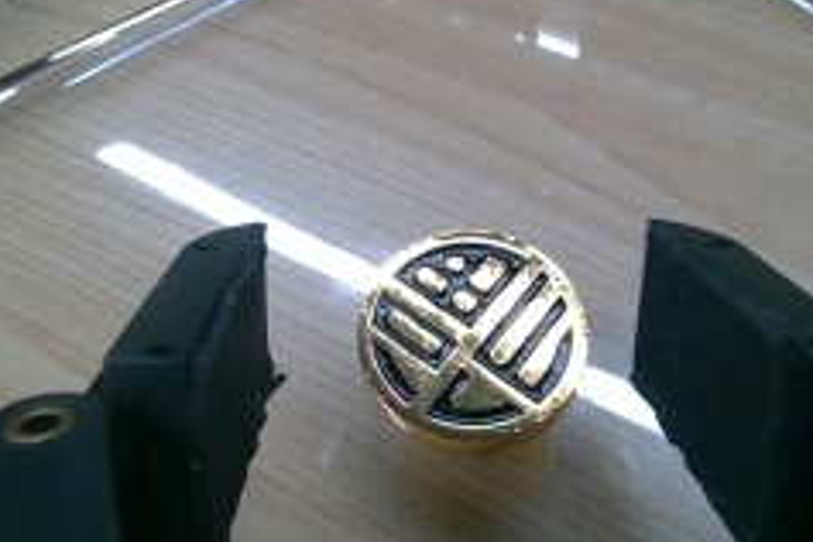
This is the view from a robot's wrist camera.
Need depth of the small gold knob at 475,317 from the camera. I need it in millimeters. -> 109 millimeters
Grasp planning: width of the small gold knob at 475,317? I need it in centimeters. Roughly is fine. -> 3 centimeters
